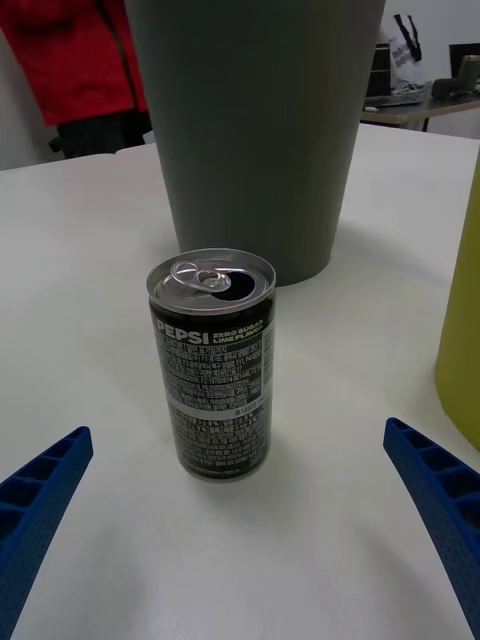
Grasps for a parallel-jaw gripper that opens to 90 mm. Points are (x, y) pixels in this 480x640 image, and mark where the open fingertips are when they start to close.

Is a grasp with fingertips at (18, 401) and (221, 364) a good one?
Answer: No

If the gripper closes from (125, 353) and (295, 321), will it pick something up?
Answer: Yes

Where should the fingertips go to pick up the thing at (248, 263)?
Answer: [[129, 339], [294, 330]]

